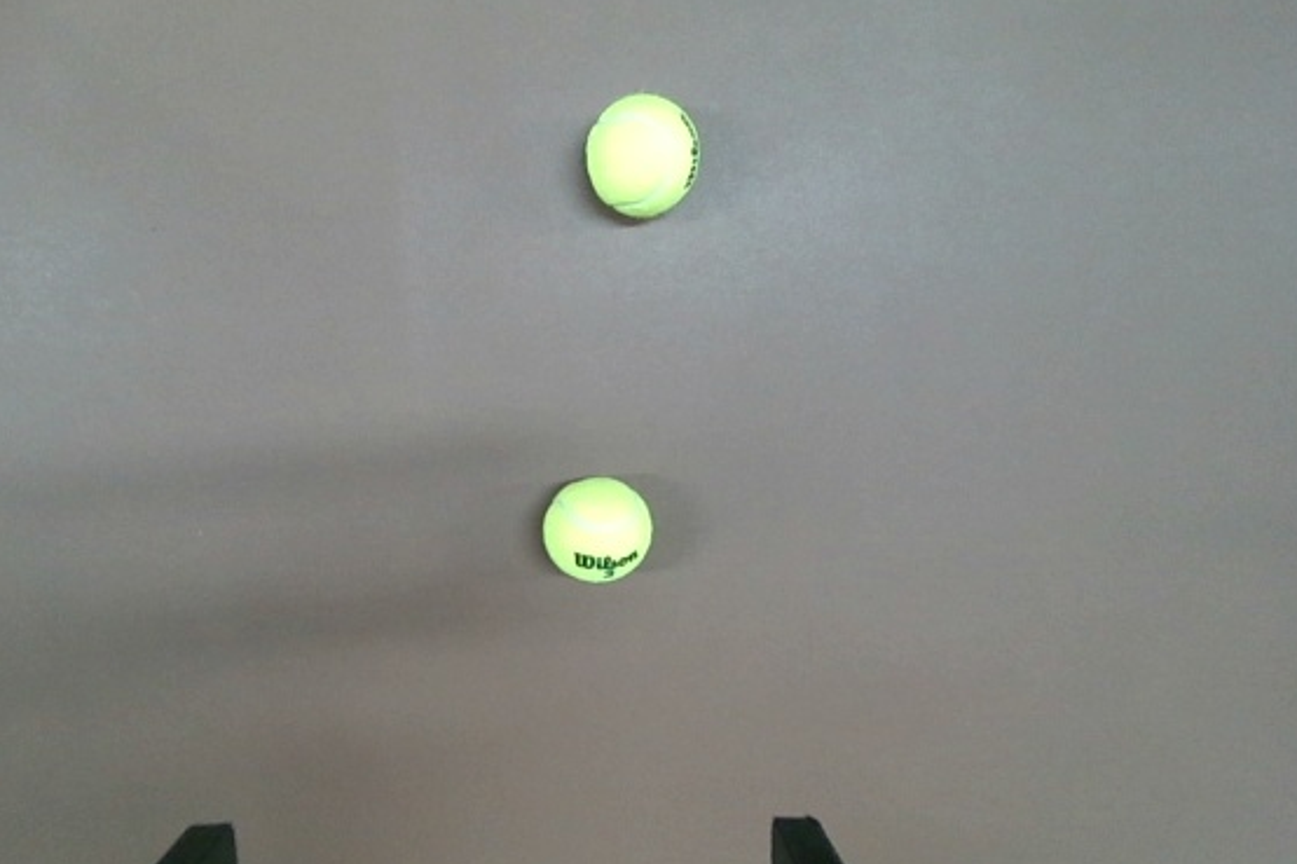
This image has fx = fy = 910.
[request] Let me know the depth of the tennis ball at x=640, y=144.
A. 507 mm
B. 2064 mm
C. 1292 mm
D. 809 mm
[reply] A
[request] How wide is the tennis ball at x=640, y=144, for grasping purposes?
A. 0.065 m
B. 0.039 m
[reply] A
